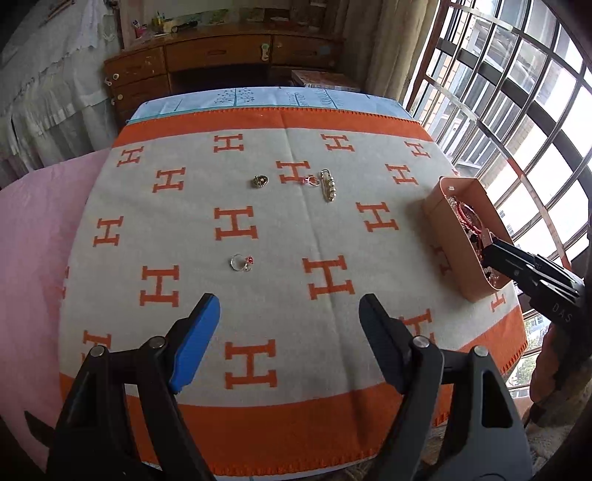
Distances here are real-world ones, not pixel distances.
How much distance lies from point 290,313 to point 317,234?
93mm

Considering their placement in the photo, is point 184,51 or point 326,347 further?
point 184,51

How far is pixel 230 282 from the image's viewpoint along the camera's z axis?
0.701 ft

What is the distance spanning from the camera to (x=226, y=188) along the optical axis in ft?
0.902

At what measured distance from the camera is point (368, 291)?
0.221 m

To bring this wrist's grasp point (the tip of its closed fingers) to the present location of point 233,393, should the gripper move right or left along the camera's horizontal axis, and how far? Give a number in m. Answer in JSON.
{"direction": "left", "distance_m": 0.050}

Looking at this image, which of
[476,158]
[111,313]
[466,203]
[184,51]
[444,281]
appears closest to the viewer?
[111,313]

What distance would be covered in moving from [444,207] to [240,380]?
306mm

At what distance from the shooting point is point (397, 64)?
52.8 cm

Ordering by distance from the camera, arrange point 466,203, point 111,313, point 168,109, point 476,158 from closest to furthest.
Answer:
point 111,313 → point 466,203 → point 168,109 → point 476,158

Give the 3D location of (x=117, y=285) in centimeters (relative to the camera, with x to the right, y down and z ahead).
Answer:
(-19.1, 5.9, 19.3)

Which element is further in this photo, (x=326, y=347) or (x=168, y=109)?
(x=168, y=109)

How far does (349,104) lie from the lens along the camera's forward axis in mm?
441

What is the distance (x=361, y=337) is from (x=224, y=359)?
0.130m

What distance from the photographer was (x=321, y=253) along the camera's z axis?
0.240 meters

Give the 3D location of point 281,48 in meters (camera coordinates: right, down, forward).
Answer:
(-0.041, -0.841, 0.788)

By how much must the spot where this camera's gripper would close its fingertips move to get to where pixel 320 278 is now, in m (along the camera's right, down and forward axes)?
(0.031, 0.012, 0.094)

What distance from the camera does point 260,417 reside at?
0.149 metres

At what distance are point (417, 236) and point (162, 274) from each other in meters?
0.308

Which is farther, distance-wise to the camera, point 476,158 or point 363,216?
point 476,158

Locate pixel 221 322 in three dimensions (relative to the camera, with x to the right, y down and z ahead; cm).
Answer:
(-6.4, 8.3, 19.2)

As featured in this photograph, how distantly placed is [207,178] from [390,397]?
0.333 metres

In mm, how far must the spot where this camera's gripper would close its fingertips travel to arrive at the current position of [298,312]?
85

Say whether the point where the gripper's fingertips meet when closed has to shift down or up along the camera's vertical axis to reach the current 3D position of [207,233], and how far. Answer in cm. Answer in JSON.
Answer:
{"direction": "up", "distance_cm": 3.3}

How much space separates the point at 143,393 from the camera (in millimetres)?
45

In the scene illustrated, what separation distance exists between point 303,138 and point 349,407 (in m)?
0.364

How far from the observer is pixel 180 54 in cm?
71.2
